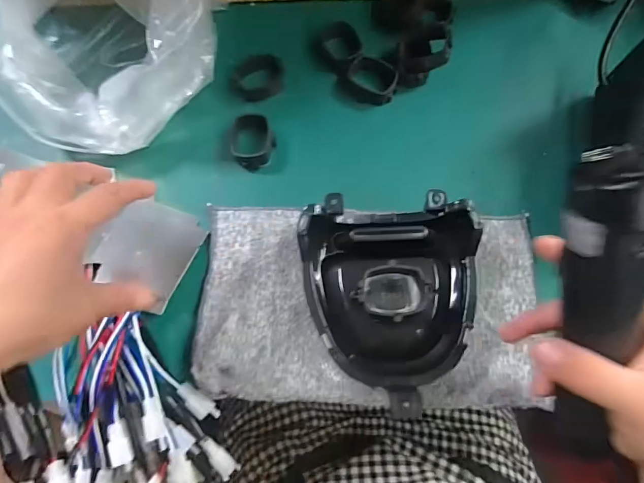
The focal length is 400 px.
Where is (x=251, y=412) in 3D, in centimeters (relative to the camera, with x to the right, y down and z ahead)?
(-9.1, 22.1, 52.0)

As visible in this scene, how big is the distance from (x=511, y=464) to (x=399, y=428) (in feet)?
0.435

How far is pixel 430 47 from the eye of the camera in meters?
0.389

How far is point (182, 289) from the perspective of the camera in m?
0.333

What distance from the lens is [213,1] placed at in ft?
1.363

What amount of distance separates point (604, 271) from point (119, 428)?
330mm

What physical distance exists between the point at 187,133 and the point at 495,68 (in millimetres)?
324

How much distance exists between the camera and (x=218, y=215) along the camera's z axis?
353 millimetres

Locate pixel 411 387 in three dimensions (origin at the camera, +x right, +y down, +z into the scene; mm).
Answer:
(60, 98, 271)

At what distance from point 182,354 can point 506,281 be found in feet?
0.885

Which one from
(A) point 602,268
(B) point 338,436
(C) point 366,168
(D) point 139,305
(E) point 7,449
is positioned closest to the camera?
(A) point 602,268

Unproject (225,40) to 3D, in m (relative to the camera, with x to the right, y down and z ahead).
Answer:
(-0.095, -0.198, 0.397)

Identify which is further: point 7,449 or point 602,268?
point 7,449

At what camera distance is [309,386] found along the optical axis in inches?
11.81

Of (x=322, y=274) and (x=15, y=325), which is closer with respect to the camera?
(x=15, y=325)

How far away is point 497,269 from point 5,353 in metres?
0.327

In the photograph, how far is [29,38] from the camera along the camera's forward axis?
386 mm

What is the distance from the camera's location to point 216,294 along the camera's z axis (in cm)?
32.9

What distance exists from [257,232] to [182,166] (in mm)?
99

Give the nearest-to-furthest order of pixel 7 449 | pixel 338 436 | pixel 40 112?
pixel 7 449, pixel 40 112, pixel 338 436

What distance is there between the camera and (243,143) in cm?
36.9

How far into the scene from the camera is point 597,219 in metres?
0.165

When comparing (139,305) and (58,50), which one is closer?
(139,305)
